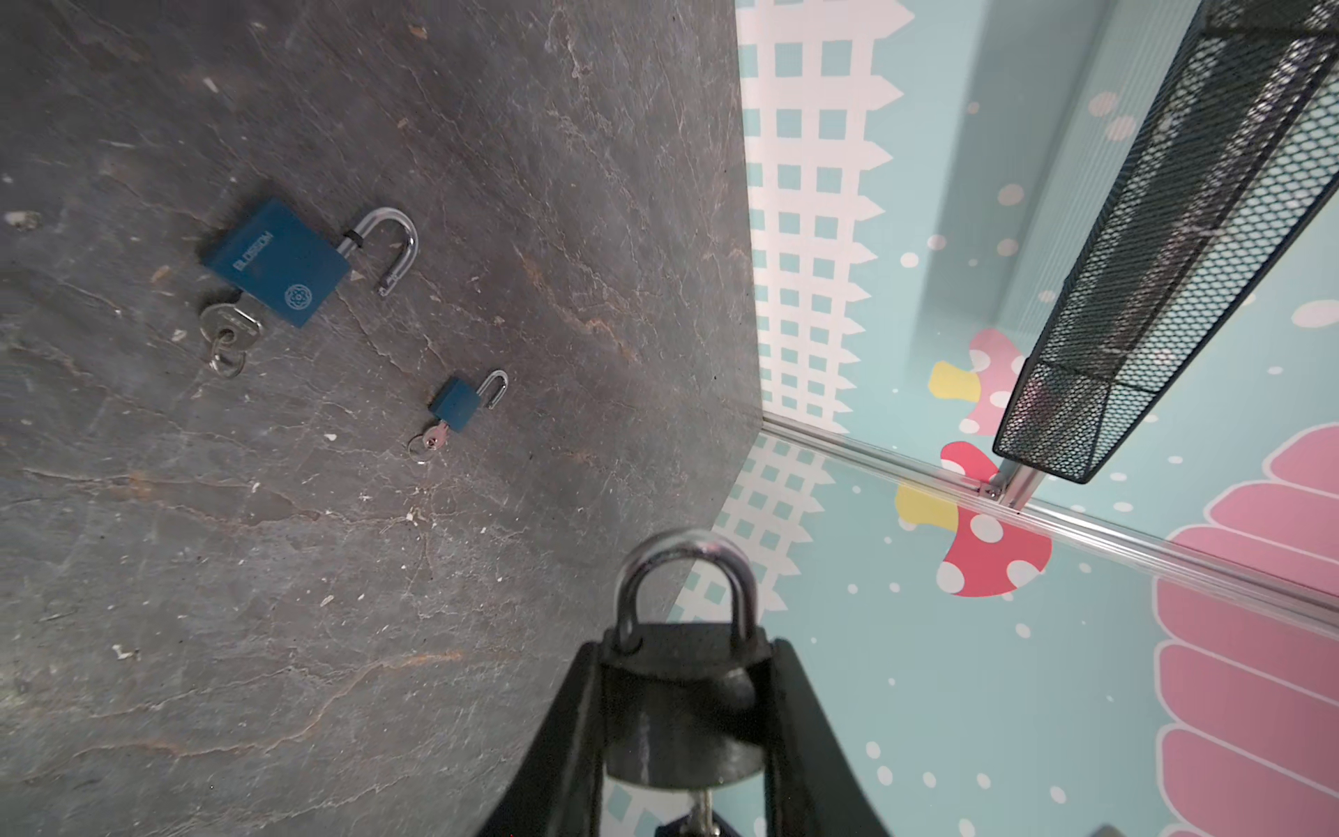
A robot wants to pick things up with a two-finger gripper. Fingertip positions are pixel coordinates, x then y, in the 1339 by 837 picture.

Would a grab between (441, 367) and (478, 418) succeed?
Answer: Yes

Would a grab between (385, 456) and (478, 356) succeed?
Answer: Yes

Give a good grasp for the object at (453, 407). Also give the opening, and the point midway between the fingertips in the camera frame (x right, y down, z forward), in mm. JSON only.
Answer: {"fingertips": [[434, 370], [478, 421]], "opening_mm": 49, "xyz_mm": [-138, -4, 292]}

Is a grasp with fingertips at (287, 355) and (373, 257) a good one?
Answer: No

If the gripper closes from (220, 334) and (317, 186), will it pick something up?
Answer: Yes

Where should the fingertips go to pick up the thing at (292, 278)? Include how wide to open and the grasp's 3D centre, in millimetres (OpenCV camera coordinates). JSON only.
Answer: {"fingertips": [[227, 319], [324, 211]], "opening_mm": 57, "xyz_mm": [-168, -56, 196]}

